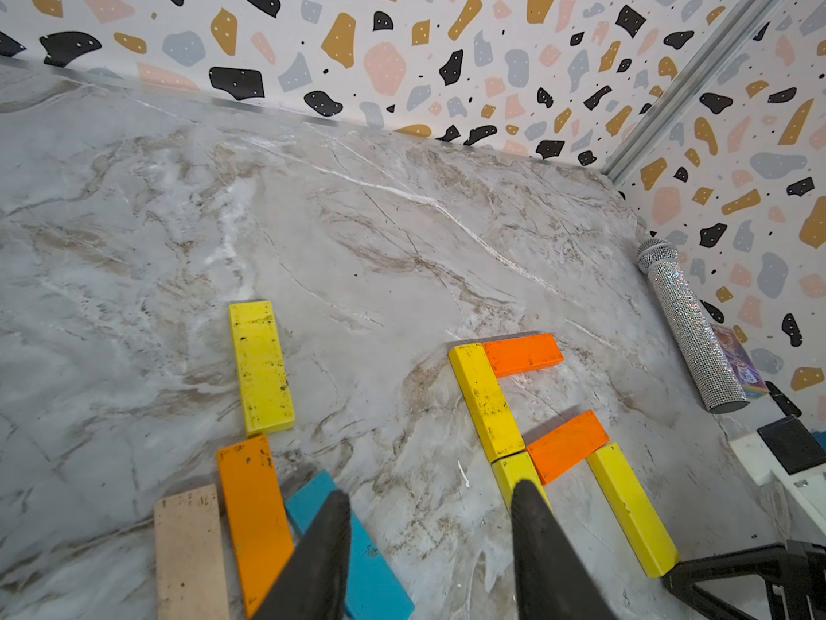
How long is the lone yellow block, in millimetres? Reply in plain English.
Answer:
90 millimeters end to end.
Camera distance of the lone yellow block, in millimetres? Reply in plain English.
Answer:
262 millimeters or so.
